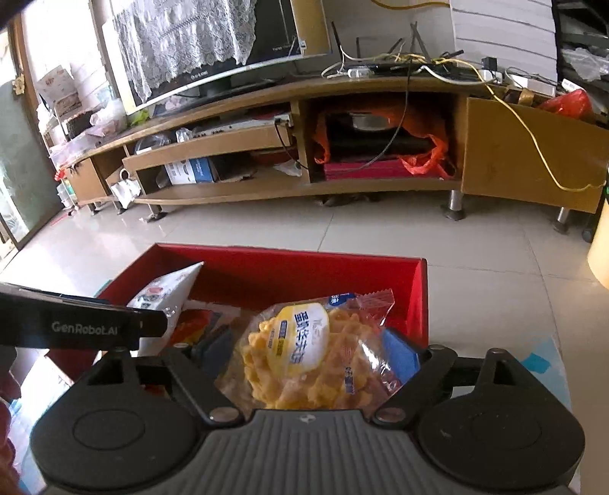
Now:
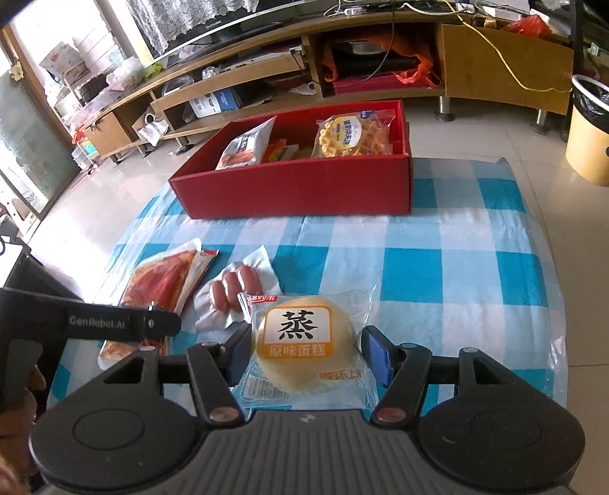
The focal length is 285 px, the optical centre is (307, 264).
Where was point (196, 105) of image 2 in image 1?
[171, 170]
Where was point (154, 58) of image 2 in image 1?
[137, 105]
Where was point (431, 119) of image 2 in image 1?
[438, 216]
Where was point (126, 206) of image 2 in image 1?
[88, 271]
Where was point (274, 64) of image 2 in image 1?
[254, 136]
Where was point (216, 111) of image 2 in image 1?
[191, 181]
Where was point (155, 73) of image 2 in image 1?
[141, 121]
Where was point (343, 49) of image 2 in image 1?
[341, 121]
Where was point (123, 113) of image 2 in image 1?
[100, 162]
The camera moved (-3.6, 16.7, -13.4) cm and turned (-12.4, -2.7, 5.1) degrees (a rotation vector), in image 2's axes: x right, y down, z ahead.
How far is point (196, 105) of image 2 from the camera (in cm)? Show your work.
Same point in image 1: (171, 170)
Lens distortion: too large to triangulate
Depth ≈ 99.4 cm
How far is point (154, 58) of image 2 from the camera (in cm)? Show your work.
Same point in image 1: (137, 105)
Lens distortion: too large to triangulate
Depth ≈ 90.1 cm
